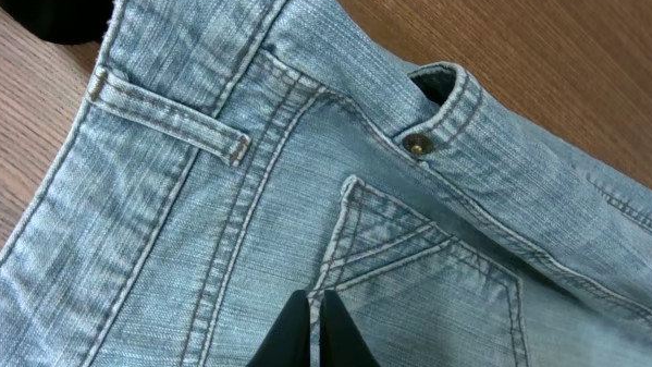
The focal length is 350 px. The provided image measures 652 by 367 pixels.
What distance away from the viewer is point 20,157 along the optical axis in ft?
0.506

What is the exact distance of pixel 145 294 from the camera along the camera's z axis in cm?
14.0

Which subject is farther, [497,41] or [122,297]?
[497,41]

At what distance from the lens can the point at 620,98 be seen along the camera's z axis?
0.241m

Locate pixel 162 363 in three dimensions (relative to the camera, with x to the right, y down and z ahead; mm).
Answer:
(-69, 75, 146)

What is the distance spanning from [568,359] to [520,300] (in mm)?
54

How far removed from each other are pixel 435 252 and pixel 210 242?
0.122 metres

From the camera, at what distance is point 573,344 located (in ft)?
0.751

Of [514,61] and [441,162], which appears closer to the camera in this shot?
[441,162]

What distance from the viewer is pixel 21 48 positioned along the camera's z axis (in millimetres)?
155

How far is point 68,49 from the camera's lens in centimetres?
16.0

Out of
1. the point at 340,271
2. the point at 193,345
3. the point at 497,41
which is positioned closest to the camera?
the point at 193,345

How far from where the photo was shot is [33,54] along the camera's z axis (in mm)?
156

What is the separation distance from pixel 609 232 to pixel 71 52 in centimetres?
27.5

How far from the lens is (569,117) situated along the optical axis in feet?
0.756

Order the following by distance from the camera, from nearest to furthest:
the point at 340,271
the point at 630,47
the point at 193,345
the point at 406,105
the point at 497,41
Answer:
the point at 406,105 < the point at 193,345 < the point at 340,271 < the point at 497,41 < the point at 630,47

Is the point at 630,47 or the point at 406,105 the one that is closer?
the point at 406,105

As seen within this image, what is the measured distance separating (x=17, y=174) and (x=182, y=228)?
3.24 inches

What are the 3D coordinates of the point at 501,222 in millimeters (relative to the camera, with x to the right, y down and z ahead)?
(82, 18, 166)

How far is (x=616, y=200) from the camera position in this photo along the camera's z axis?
9.35 inches

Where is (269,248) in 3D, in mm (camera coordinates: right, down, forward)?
(-26, 30, 162)

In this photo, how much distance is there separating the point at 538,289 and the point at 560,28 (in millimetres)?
167

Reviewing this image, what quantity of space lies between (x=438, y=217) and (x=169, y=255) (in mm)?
137
